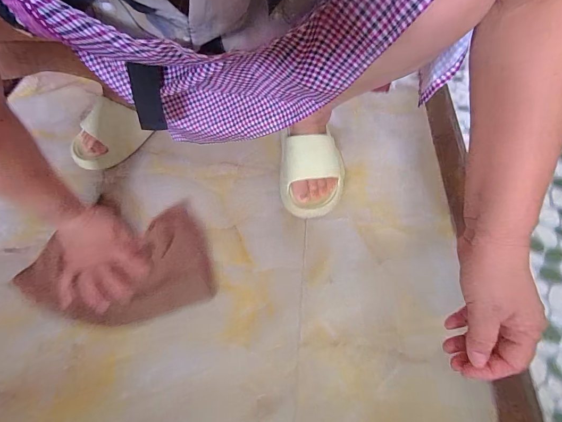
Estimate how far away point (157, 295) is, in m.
0.451
